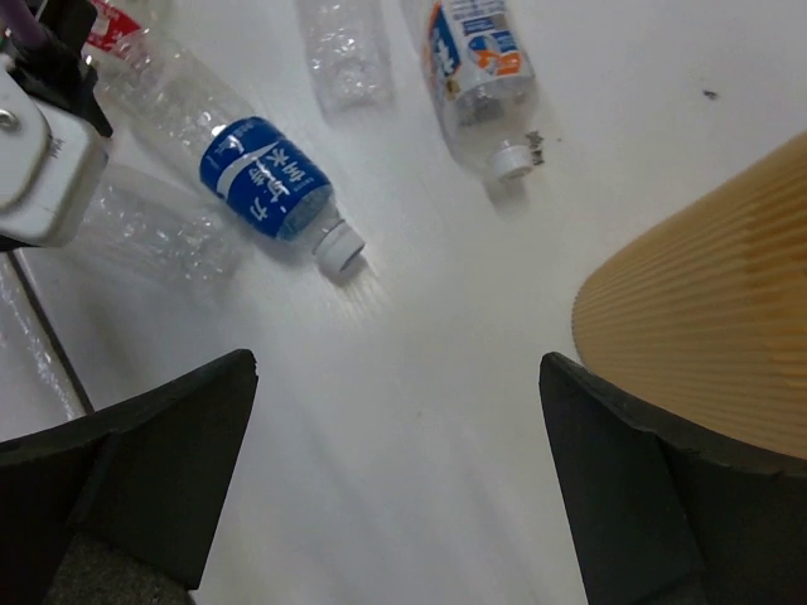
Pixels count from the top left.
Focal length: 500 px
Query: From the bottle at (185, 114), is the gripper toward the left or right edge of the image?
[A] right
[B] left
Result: [A] right
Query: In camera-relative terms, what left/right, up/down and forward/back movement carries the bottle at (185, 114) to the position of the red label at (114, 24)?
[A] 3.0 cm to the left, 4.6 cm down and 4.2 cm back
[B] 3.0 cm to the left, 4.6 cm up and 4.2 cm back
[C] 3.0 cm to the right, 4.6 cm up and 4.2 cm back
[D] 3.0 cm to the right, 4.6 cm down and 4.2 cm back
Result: [B] 3.0 cm to the left, 4.6 cm up and 4.2 cm back
